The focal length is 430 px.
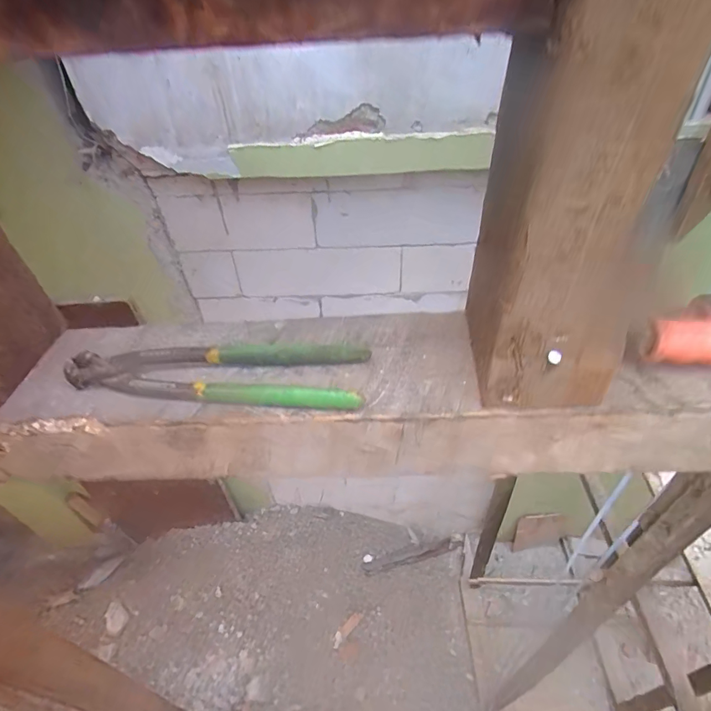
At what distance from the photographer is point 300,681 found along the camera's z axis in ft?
6.81

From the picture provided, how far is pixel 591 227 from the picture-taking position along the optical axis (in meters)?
0.20

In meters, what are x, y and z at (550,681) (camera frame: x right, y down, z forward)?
(0.996, 1.667, 2.188)

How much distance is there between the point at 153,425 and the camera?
298mm

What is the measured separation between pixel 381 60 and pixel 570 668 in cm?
281.5

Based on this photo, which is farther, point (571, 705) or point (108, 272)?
point (571, 705)

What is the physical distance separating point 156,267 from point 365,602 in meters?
1.99

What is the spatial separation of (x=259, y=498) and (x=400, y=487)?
0.85 metres

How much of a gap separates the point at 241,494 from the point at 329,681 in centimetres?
105.0

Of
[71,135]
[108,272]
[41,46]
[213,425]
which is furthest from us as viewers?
[108,272]

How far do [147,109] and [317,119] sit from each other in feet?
1.45

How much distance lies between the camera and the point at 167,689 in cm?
208.3

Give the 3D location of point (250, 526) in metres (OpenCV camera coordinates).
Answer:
(-0.601, 0.982, 2.451)

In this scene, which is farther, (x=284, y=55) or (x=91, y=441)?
(x=284, y=55)

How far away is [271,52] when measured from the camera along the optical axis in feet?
3.37

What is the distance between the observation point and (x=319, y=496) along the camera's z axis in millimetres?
2528

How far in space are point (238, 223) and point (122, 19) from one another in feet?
4.19

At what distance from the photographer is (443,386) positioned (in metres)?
0.30

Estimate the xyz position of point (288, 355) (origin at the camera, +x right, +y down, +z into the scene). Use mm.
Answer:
(-50, 0, 319)

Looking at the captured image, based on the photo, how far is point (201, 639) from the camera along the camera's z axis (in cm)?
218.2

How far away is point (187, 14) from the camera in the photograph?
17.7 centimetres

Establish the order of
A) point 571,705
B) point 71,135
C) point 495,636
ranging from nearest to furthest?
point 71,135 → point 571,705 → point 495,636

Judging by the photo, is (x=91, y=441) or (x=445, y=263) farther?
(x=445, y=263)
